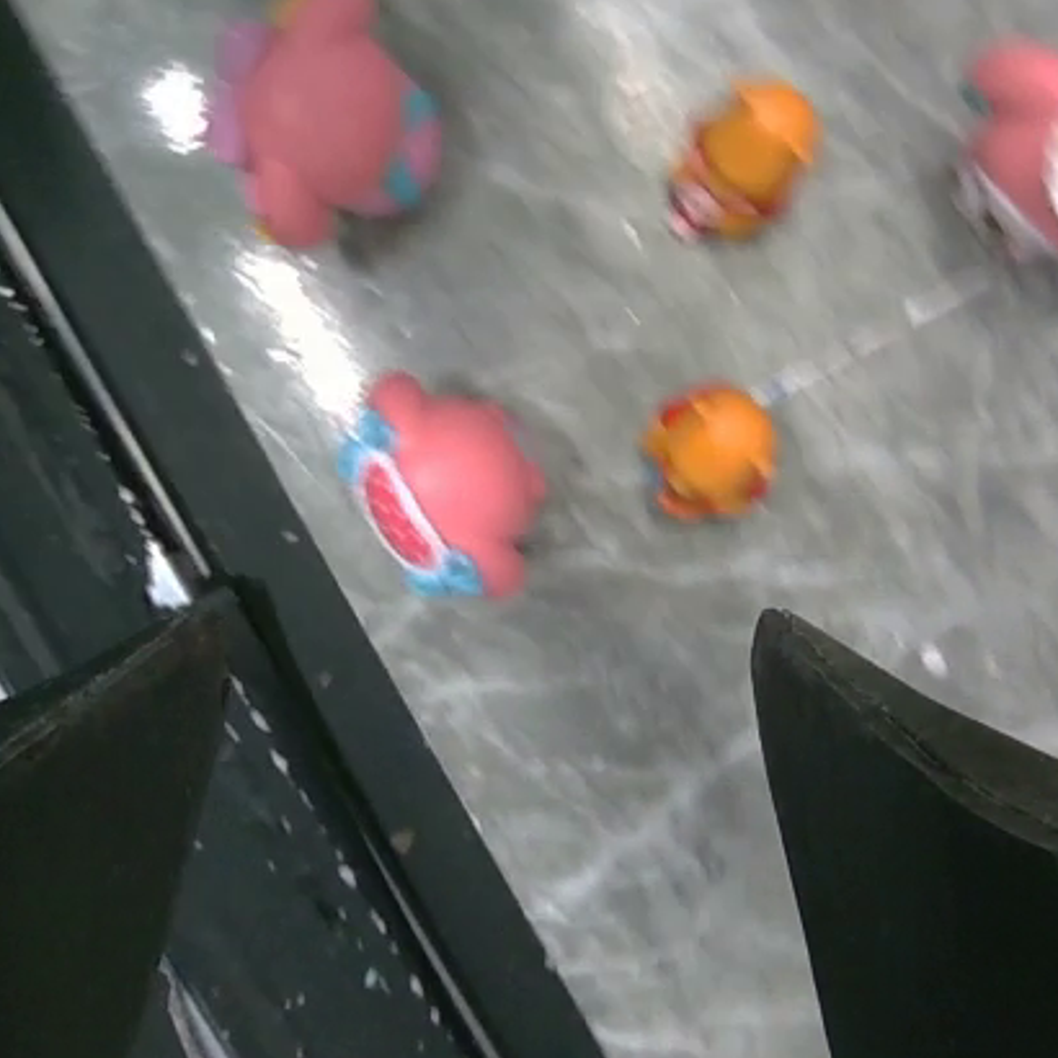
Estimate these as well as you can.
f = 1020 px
Could a parallel gripper set to 90 millimeters close around the pink toy at (329, 127)? (yes/no)
Yes.
Tell me the distance from the camera to the pink toy at (329, 127). Roughly is fine.
Estimated at 218 millimeters.
